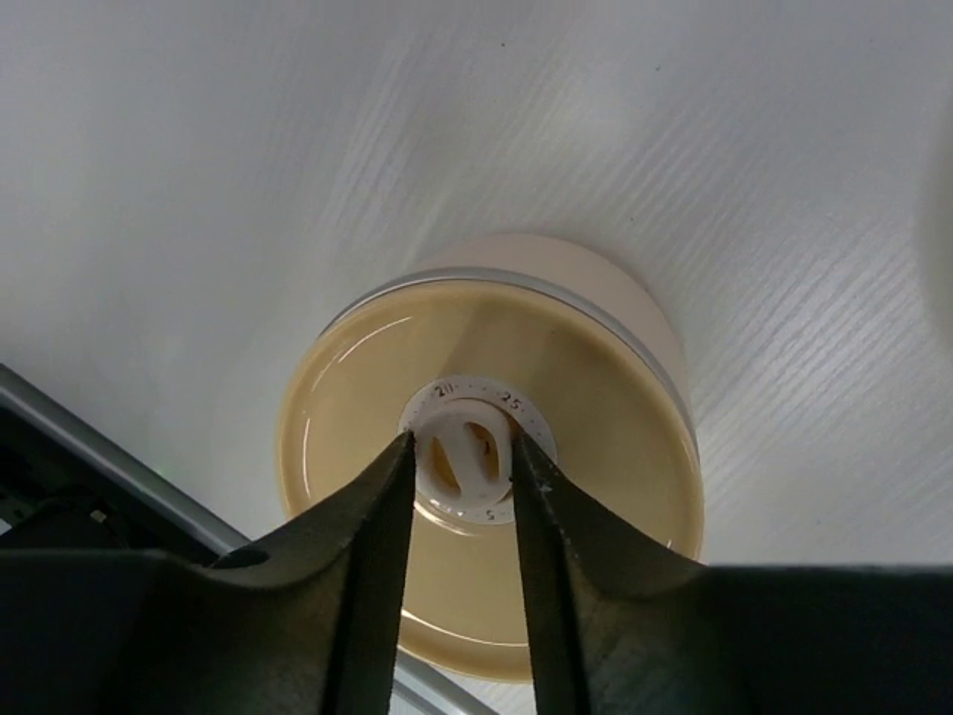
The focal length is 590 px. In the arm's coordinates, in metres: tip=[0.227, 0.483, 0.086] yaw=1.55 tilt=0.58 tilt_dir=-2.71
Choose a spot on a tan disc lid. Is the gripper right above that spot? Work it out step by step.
Tan disc lid: pixel (620, 432)
Going straight down, the gripper lands at: (461, 441)
Error right in the image ~ 0.039 m
Error up in the image ~ 0.009 m
Image right, in the arm's axes = (cos(yaw), sin(yaw)) = (cos(1.55), sin(1.55)) = (0.021, 1.000)
Image up, in the arm's axes = (-sin(yaw), cos(yaw)) = (-1.000, 0.021)
Move = error right * image right + error up * image up = 0.039 * (0.021, 1.000) + 0.009 * (-1.000, 0.021) = (-0.008, 0.039) m
New position = tip + move = (0.227, 0.483) + (-0.008, 0.039) = (0.219, 0.522) m
Length of the move = sqrt((-0.008)**2 + 0.039**2) = 0.040 m
Lined up (within 0.02 m)? 0.040 >= 0.02, so no
